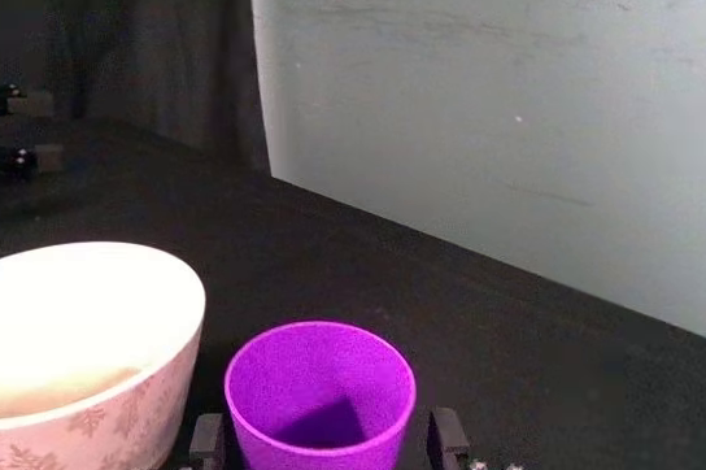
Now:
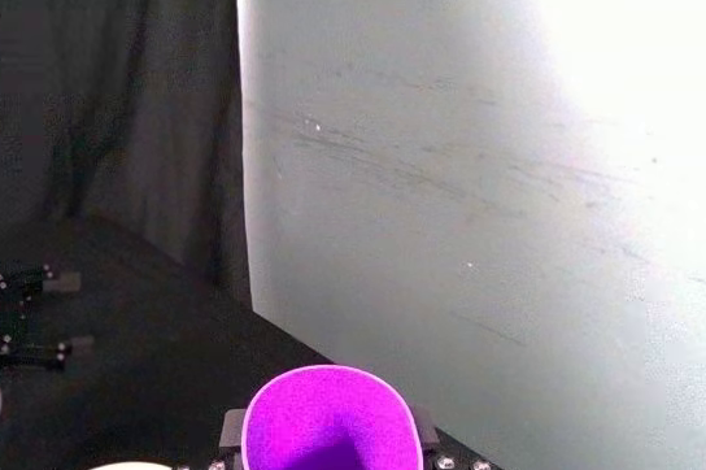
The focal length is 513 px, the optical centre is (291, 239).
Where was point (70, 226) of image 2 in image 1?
[74, 127]
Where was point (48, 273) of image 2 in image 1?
[14, 90]
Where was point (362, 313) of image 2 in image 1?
[398, 206]
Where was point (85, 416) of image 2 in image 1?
hidden
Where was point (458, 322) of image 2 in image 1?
[509, 193]
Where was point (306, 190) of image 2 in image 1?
[328, 74]
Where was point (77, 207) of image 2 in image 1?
[81, 111]
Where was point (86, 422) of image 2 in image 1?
hidden
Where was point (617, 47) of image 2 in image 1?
out of view
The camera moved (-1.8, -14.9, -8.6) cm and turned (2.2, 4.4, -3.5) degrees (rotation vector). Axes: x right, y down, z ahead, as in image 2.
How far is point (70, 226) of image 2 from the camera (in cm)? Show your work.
Match in image 1: (74, 127)
Lens distortion: small
With the camera's turn undone = (74, 127) rotated by (-2.2, -4.4, 3.5) degrees = (35, 129)
Disparity in y = 129 - 226 = -97 px
Pixels from centre = 129 - 239 = -110 px
Depth = (focal length × move down - pixels from centre × move ahead) / disparity = (513 × (-14.9) - (-110) × (-8.6)) / (-97) = (-7643.7 - 946) / (-97) = -8589.7 / (-97) = 88.6 cm
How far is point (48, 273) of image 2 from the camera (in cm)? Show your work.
Match in image 1: (14, 90)
Lens distortion: small
With the camera's turn undone = (14, 90) rotated by (-2.2, -4.4, 3.5) degrees = (-26, 87)
Disparity in y = 87 - 273 = -186 px
Pixels from centre = 87 - 239 = -152 px
Depth = (focal length × move down - pixels from centre × move ahead) / disparity = (513 × (-14.9) - (-152) × (-8.6)) / (-186) = (-7643.7 - 1307.2) / (-186) = -8950.9 / (-186) = 48.1 cm
